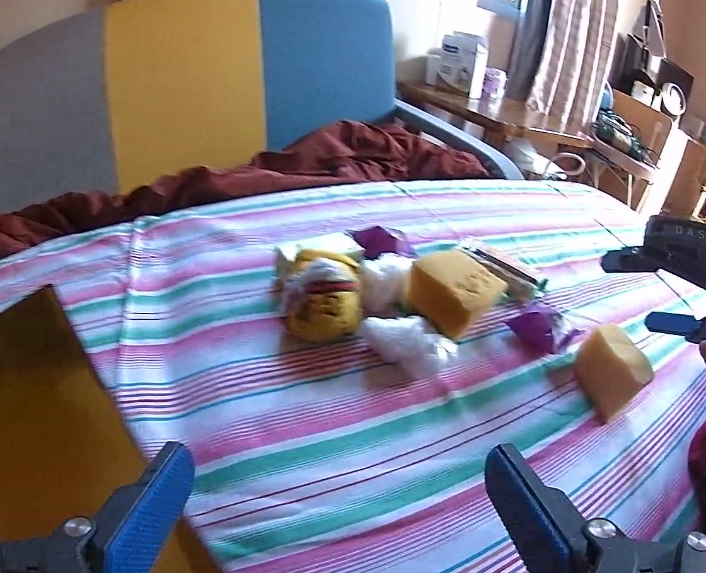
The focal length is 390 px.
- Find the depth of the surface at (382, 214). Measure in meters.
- 0.462 meters
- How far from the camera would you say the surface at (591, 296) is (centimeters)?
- 38.9 centimeters
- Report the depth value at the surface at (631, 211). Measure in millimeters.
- 670 millimeters
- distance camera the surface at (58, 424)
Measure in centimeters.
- 18.1 centimeters
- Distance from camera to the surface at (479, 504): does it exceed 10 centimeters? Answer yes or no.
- Yes
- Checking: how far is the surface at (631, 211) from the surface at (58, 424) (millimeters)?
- 964 millimeters
